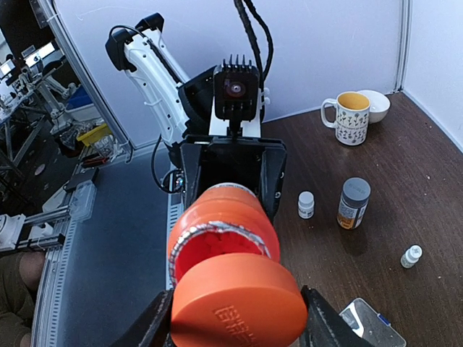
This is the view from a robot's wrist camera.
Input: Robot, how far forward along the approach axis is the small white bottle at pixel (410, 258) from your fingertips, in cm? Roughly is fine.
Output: 19 cm or so.
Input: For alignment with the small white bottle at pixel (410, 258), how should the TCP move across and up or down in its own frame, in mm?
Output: Move 313 mm right and 193 mm down.
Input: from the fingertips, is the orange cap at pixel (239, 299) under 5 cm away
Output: Yes.
